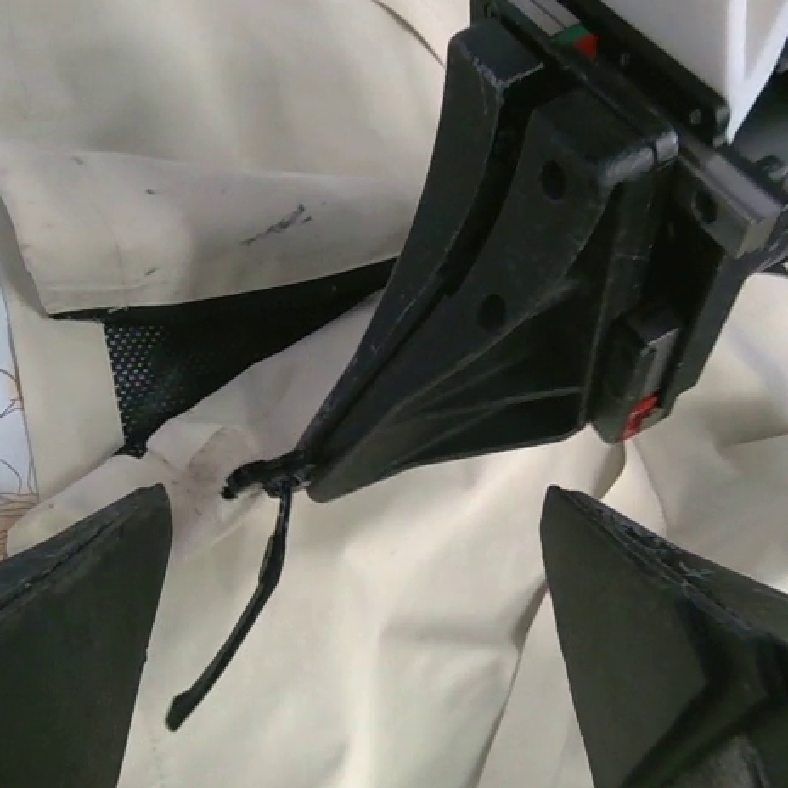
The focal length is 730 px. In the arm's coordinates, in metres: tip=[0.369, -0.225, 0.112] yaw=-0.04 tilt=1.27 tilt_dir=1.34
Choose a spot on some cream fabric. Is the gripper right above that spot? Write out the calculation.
Cream fabric: pixel (386, 709)
Spot straight below the gripper: (207, 561)
Gap right in the picture ≈ 0.065 m
Gap up in the picture ≈ -0.042 m
Picture right, in the arm's axes = (cos(yaw), sin(yaw)) = (cos(-0.04), sin(-0.04)) = (0.999, -0.040)
Picture up, in the arm's axes = (-sin(yaw), cos(yaw)) = (0.040, 0.999)
Move = gap right × picture right + gap up × picture up = 0.065 × (0.999, -0.040) + (-0.042) × (0.040, 0.999) = (0.063, -0.045) m
New position = tip + move = (0.369, -0.225) + (0.063, -0.045) = (0.432, -0.270) m
Length of the move = √(0.063² + (-0.045)²) = 0.077 m
Lined up (within 0.02 m)? 0.077 ≥ 0.02, so no
